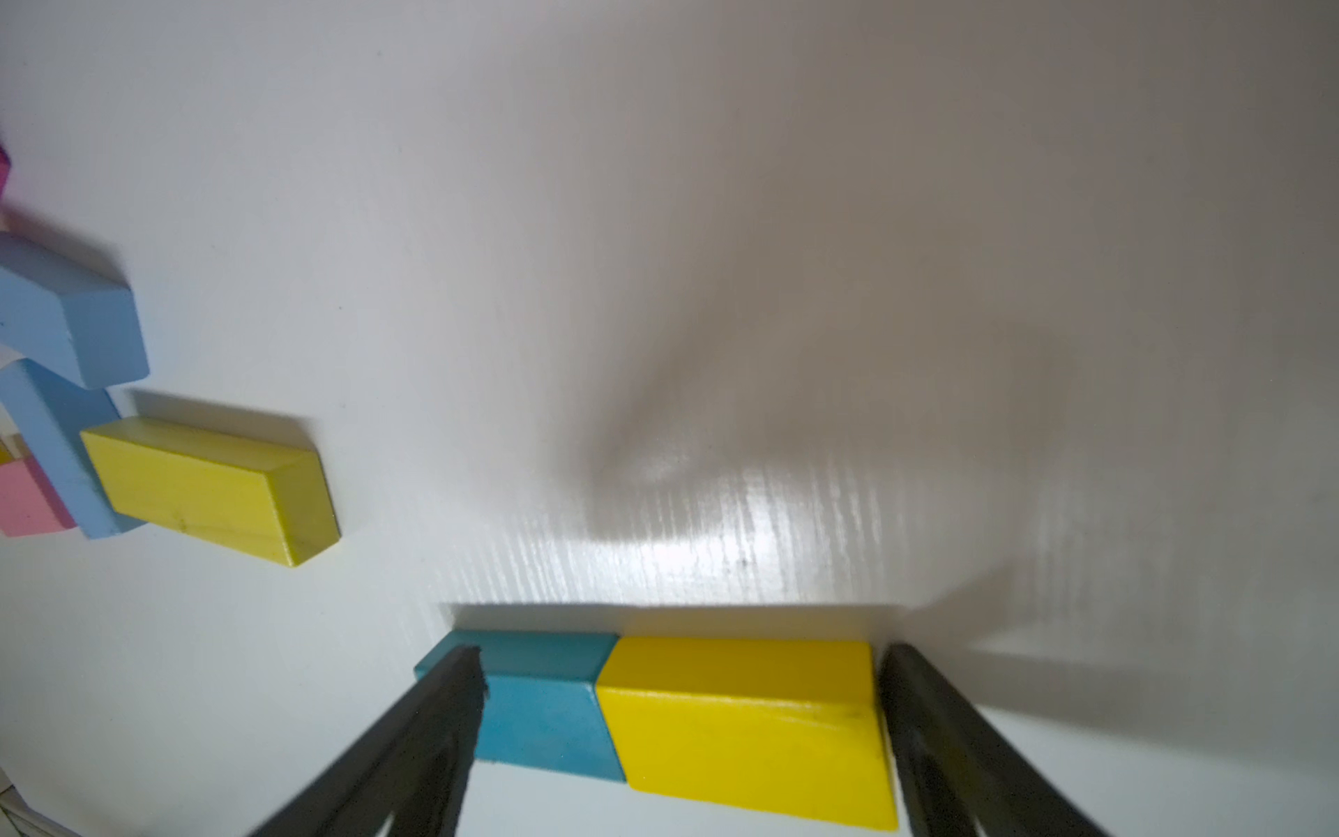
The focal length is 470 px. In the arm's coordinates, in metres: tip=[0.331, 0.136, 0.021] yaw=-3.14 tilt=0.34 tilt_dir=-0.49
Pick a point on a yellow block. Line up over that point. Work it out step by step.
Yellow block: pixel (745, 732)
Where the gripper would land: (685, 654)
Offset right in the picture ~ 0.015 m
Offset up in the picture ~ -0.009 m
Picture right, in the arm's axes = (cos(yaw), sin(yaw)) = (cos(-3.14), sin(-3.14)) = (-1.000, -0.002)
Picture up, in the arm's axes = (-sin(yaw), cos(yaw)) = (0.002, -1.000)
Move = offset right * picture right + offset up * picture up = 0.015 * (-1.000, -0.002) + (-0.009) * (0.002, -1.000) = (-0.015, 0.009) m
New position = tip + move = (0.331, 0.136) + (-0.015, 0.009) = (0.316, 0.145) m
Length of the move = sqrt((-0.015)**2 + 0.009**2) = 0.017 m
Lined up before moving (within 0.02 m)? 0.017 < 0.02, so yes
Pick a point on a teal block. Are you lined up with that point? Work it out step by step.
Teal block: pixel (544, 717)
Where the gripper would land: (685, 654)
Offset right in the picture ~ -0.034 m
Offset up in the picture ~ -0.023 m
Picture right, in the arm's axes = (cos(yaw), sin(yaw)) = (cos(-3.14), sin(-3.14)) = (-1.000, -0.002)
Picture up, in the arm's axes = (-sin(yaw), cos(yaw)) = (0.002, -1.000)
Move = offset right * picture right + offset up * picture up = -0.034 * (-1.000, -0.002) + (-0.023) * (0.002, -1.000) = (0.034, 0.023) m
New position = tip + move = (0.331, 0.136) + (0.034, 0.023) = (0.365, 0.159) m
Length of the move = sqrt(0.034**2 + 0.023**2) = 0.041 m
Lined up (within 0.02 m)? 0.041 >= 0.02, so no
